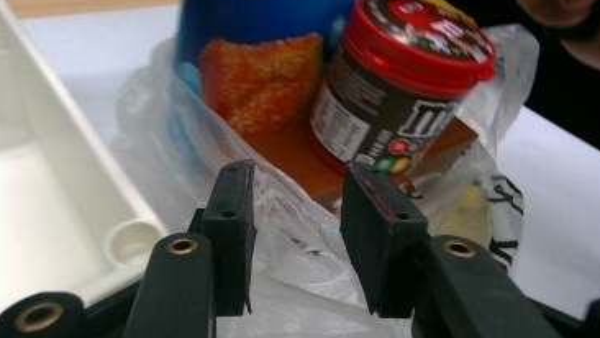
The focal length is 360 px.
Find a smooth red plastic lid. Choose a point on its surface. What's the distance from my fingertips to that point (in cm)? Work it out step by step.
Where the fingertips would meet: at (294, 194), depth ≈ 11.4 cm
Smooth red plastic lid: at (412, 41), depth ≈ 13.9 cm
Ahead = object depth − fingertip depth = 13.9 − 11.4 = 2.5 cm
Right of the fingertips ≈ 4.8 cm
Down from the fingertips ≈ -5.8 cm
Total distance = √(ahead² + right² + down²) = √(2.5² + 4.8² + (-5.8)²) = 7.9 cm
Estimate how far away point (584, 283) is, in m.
0.245
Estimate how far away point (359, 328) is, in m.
0.186
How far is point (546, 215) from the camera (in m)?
0.284
